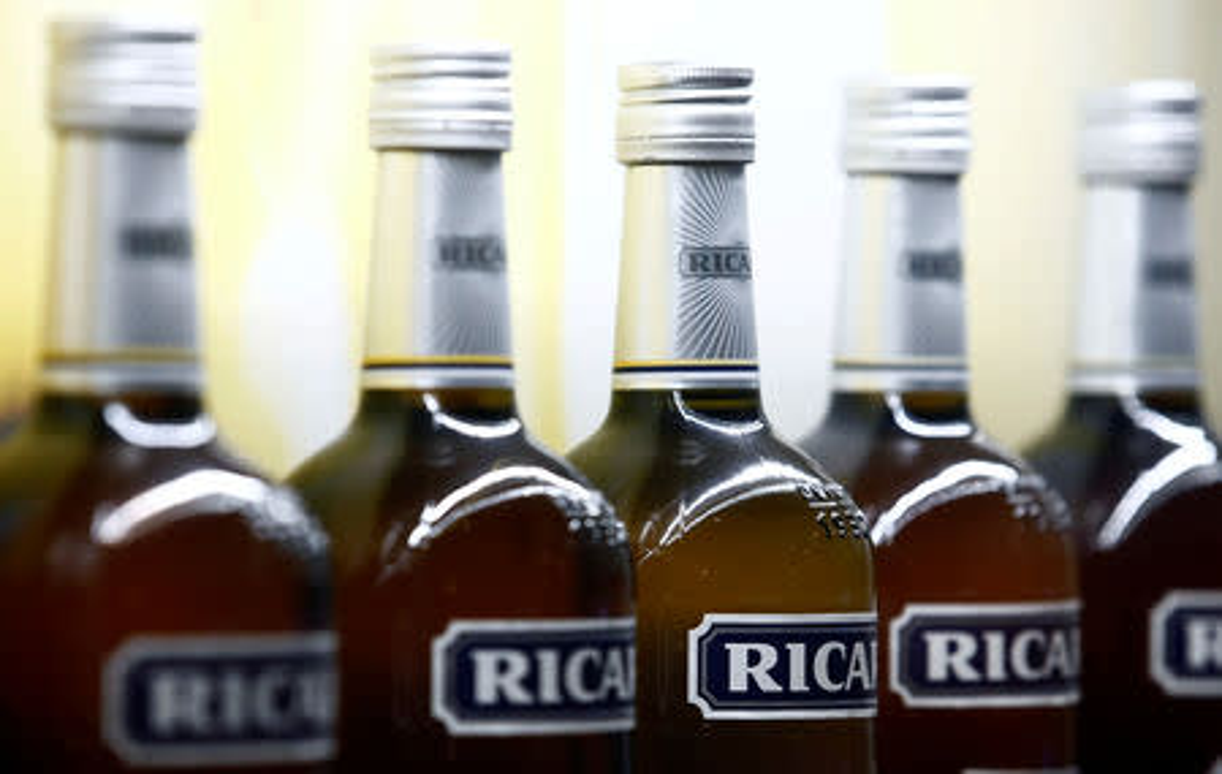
How far back from the lens is the metallic cap located at (x=123, y=74), in millimeters? Roughly is fine. Say it as you would aloud.

One thousand fifty millimetres

Depth reading at the bottle located at (x=463, y=476), in millimeters? Roughly is fine. Say it as you would aloud.

One thousand one hundred thirty-six millimetres

What depth does the camera see the spot at pixel (x=783, y=104) at, in millimeters? Roughly is fine. Say it as you would aloud.

One thousand three hundred eighty-two millimetres

